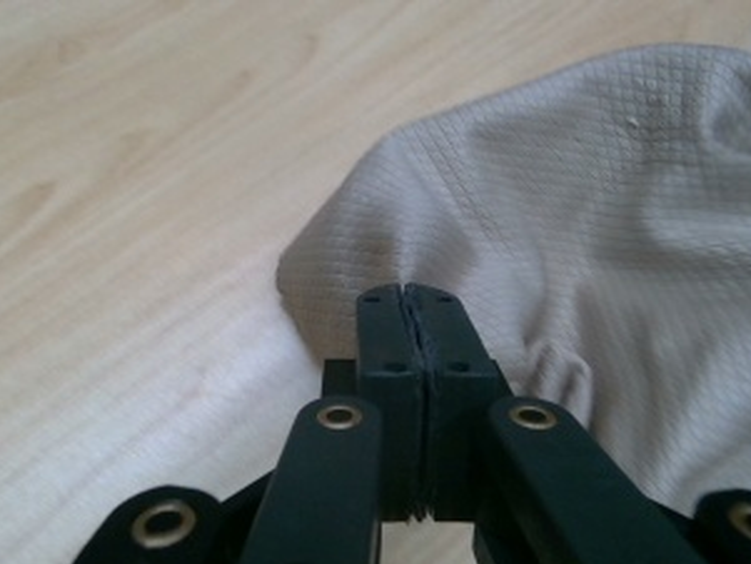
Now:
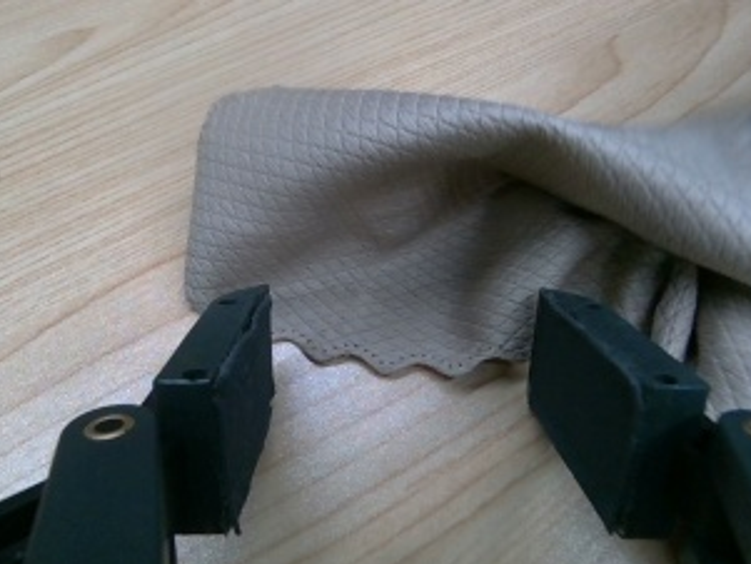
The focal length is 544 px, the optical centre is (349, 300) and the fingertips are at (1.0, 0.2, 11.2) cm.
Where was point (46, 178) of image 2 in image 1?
[37, 351]
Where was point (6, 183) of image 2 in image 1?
[2, 360]
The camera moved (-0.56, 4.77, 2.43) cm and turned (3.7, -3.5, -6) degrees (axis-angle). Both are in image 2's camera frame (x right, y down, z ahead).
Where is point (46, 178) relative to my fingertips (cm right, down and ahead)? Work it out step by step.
Same point in image 1: (37, 351)
Lens distortion: small
With the camera's turn undone = (37, 351) rotated by (-3.7, 3.5, 6) degrees = (73, 354)
Disparity in y = 354 - 178 = 176 px
Pixels from centre = 354 - 300 = 54 px
Depth = (focal length · move down - pixels from centre · move ahead) / disparity = (544 · 4.77 - 54 · 2.43) / 176 = (2594.88 - 131.22) / 176 = 2463.66 / 176 = 14.0 cm
Right of the camera = (x - centre x) · depth / focal length = (46 - 349) · 14.0 / 544 = -7.8 cm
Down from the camera = (y - centre y) · depth / focal length = (178 - 300) · 14.0 / 544 = -3.1 cm
From the fingertips = (right, down, depth) - fingertips = (-7.8, -3.1, 14.0) - (1.0, 0.2, 11.2) = (-8.8, -3.3, 2.8) cm
Would closing now pinch that exact spot? no
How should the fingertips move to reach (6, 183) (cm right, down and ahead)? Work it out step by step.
Same point in image 1: (2, 360)
Lens distortion: small
With the camera's turn undone = (2, 360) rotated by (-3.7, 3.5, 6) degrees = (39, 359)
Disparity in y = 359 - 183 = 176 px
Pixels from centre = 359 - 300 = 59 px
Depth = (focal length · move down - pixels from centre · move ahead) / disparity = (544 · 4.77 - 59 · 2.43) / 176 = (2594.88 - 143.37) / 176 = 2451.51 / 176 = 13.9 cm
Right of the camera = (x - centre x) · depth / focal length = (6 - 349) · 13.9 / 544 = -8.8 cm
Down from the camera = (y - centre y) · depth / focal length = (183 - 300) · 13.9 / 544 = -3.0 cm
From the fingertips = (right, down, depth) - fingertips = (-8.8, -3.0, 13.9) - (1.0, 0.2, 11.2) = (-9.8, -3.2, 2.7) cm
Would closing now pinch that exact spot? no
